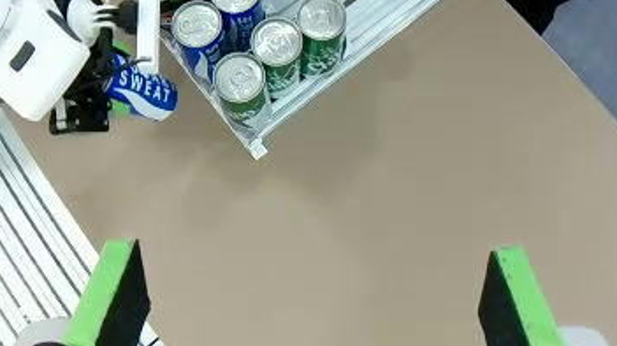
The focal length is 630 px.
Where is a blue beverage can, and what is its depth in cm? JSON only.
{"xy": [195, 23], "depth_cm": 63.3}
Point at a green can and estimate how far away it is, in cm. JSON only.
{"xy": [239, 76], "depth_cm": 61.7}
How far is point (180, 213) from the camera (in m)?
0.715
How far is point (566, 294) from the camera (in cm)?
67.9
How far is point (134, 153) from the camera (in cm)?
73.7
